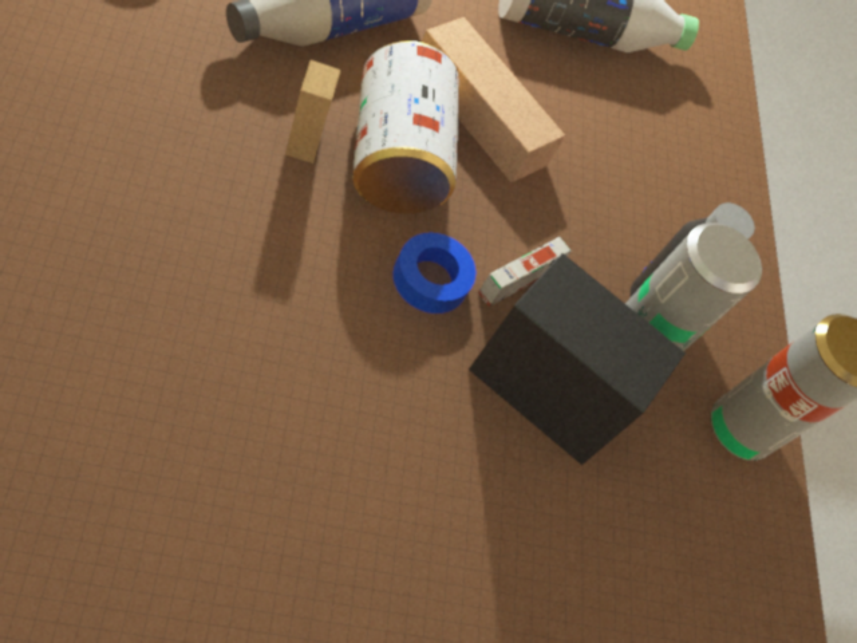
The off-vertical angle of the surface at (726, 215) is 90°.
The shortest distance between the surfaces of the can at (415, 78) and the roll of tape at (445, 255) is 2.2 cm.
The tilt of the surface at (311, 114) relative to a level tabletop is 90°.
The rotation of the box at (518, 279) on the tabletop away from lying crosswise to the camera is 37°.
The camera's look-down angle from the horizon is 56°.
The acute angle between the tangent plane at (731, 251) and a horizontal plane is 0°.
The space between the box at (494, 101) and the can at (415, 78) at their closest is 1.4 cm.
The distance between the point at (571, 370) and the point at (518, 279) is 11.0 cm.
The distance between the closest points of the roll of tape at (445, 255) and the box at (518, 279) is 0.8 cm.
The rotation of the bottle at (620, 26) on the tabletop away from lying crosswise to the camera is 3°.
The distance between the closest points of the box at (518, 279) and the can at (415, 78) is 6.5 cm.
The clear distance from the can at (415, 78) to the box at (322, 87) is 2.2 cm.
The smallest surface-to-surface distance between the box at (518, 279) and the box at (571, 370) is 1.7 cm.
